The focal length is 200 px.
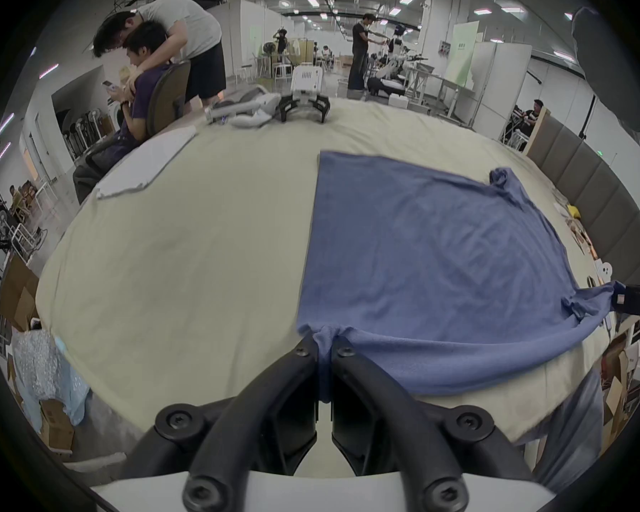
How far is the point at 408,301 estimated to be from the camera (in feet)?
0.714

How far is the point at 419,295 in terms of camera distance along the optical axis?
22.3 centimetres

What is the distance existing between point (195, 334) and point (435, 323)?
270 mm

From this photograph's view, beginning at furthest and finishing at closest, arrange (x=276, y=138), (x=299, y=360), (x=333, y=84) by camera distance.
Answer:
(x=333, y=84) > (x=276, y=138) > (x=299, y=360)

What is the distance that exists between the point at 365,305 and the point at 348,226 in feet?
0.378

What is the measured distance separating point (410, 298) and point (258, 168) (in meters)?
0.351

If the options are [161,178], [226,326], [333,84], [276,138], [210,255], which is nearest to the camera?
[226,326]

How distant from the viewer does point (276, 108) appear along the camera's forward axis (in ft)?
1.713

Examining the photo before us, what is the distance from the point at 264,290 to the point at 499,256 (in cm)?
38.6

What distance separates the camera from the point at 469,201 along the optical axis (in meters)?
0.343

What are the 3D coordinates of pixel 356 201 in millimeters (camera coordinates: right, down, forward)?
(58, -86, 309)

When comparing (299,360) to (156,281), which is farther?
(156,281)

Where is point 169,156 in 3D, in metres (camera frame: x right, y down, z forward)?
(-0.395, -0.255, 0.391)

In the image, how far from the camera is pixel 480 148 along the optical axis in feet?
1.954

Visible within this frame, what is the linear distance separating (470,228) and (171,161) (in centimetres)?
68.4

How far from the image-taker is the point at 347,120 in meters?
0.571

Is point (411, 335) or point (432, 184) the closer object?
point (411, 335)

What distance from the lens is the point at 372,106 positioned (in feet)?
2.356

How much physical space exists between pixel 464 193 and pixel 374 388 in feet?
1.496

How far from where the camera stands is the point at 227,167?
363 mm

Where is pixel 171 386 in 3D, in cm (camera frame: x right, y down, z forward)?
(-15.7, 13.9, 14.8)

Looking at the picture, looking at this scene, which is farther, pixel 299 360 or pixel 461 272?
pixel 461 272

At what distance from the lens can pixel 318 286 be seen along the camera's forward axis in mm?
226
